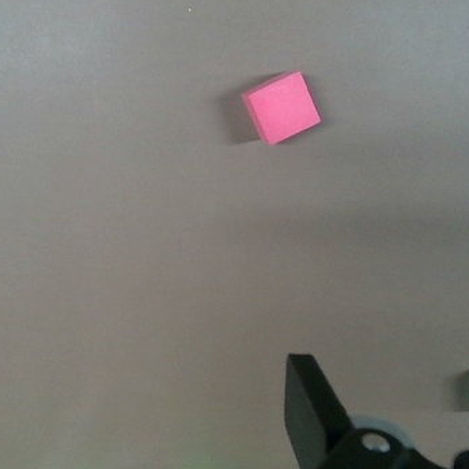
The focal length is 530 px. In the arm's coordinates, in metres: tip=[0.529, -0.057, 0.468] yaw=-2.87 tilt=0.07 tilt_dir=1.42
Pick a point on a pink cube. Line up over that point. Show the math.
Pink cube: at (279, 103)
Spot straight below the gripper: (168, 174)
Error right in the image ≈ 0.121 m
Error up in the image ≈ 0.083 m
Image right, in the arm's axes = (cos(yaw), sin(yaw)) = (cos(-2.87), sin(-2.87)) = (-0.963, -0.268)
Image up, in the arm's axes = (-sin(yaw), cos(yaw)) = (0.268, -0.963)
Move = error right · image right + error up · image up = 0.121 · (-0.963, -0.268) + 0.083 · (0.268, -0.963) = (-0.094, -0.112) m
Target = tip + move = (0.529, -0.057) + (-0.094, -0.112) = (0.435, -0.169) m
Length of the move = √((-0.094)² + (-0.112)²) = 0.146 m
Lined up already (within 0.02 m)? 0.146 ≥ 0.02, so no
